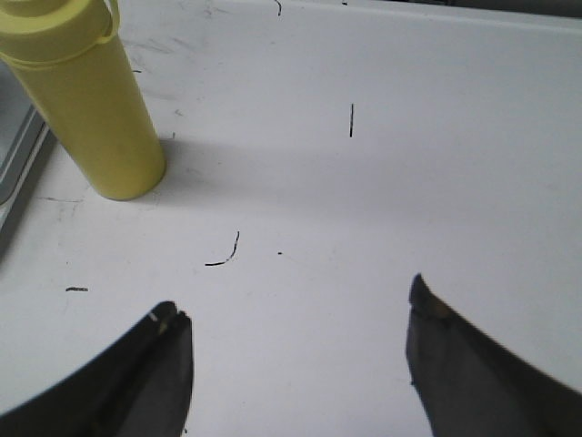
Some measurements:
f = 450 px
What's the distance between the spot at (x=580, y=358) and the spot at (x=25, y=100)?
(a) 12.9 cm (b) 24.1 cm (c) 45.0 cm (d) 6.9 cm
(c)
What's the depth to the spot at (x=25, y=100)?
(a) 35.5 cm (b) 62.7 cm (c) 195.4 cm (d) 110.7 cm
(a)
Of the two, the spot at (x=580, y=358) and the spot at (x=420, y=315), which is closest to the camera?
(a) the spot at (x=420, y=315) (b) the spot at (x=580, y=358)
(a)
